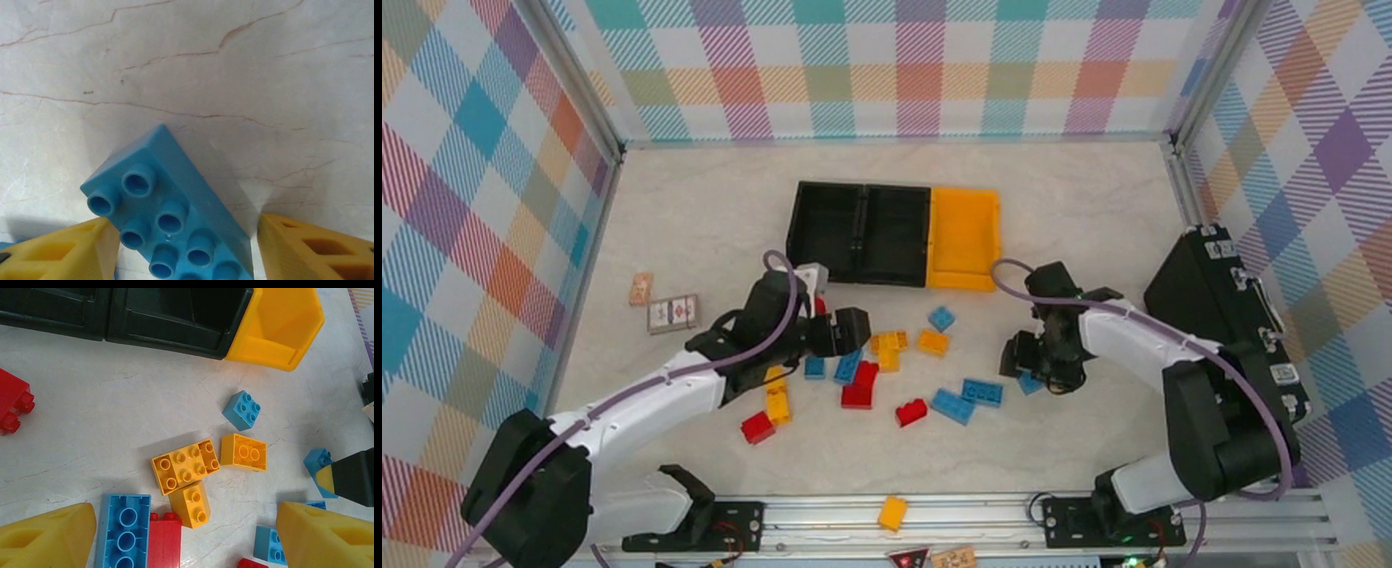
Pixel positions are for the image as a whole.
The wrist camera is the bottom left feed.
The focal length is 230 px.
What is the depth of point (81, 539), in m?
0.082
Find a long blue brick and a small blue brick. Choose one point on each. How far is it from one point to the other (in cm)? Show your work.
Long blue brick: at (123, 530), depth ≈ 16.2 cm
Small blue brick: at (242, 410), depth ≈ 24.4 cm
Offset in the image plane ≈ 14.0 cm
Depth offset = 24.4 - 16.2 = 8.2 cm
Distance = √(offset in the image plane² + depth offset²) = √(14.0² + 8.2²) = 16.2 cm
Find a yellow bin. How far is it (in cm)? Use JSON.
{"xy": [274, 323], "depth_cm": 32.0}
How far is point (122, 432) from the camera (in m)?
0.196
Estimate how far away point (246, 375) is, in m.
0.294
